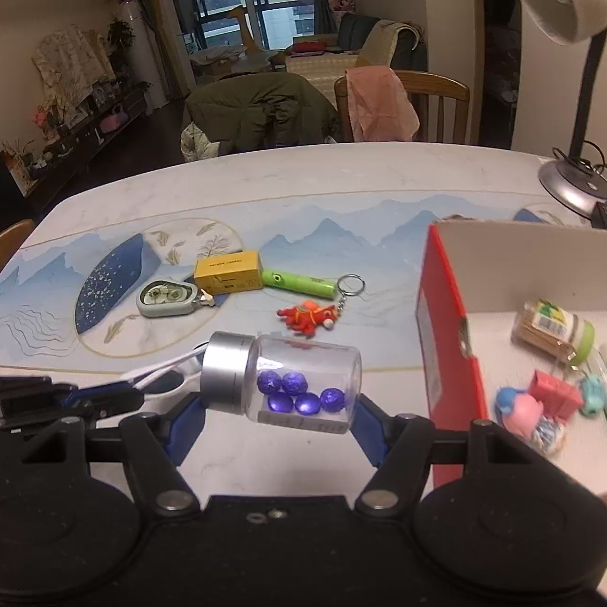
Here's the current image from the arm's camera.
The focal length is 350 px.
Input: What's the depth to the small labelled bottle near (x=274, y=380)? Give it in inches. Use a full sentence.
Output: In camera coordinates, the small labelled bottle near (x=274, y=380) has a depth of 5.2 inches.
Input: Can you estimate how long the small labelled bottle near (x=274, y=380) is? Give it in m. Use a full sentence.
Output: Taking its longest dimension, the small labelled bottle near (x=274, y=380) measures about 0.061 metres.
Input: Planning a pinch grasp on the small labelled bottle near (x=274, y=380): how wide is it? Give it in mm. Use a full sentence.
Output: The width across the small labelled bottle near (x=274, y=380) works out to 35 millimetres.
